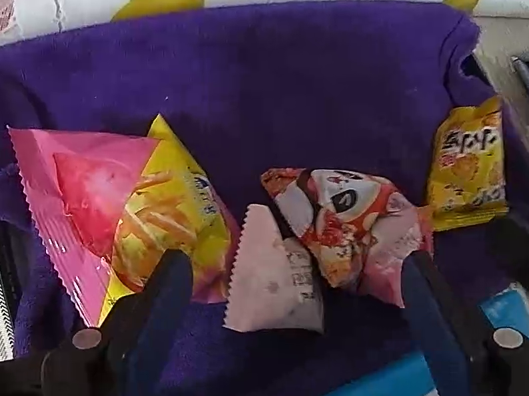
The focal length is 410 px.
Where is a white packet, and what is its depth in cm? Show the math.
Location: (274, 280)
Edges: (274, 218), (274, 329)
Size in pixels = 329 - 218 = 111 px
Physical size ≈ 4.7 cm
Depth = focal length × physical size / size in pixels = 410 × 4.7 / 111 = 17.4 cm
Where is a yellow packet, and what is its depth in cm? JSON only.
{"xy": [468, 177], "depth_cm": 23.6}
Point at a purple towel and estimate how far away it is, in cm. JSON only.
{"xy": [238, 90], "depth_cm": 24.4}
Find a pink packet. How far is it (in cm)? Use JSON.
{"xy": [71, 197], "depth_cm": 13.8}
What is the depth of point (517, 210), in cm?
26.5
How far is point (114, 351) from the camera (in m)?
0.071
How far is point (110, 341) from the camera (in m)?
0.073
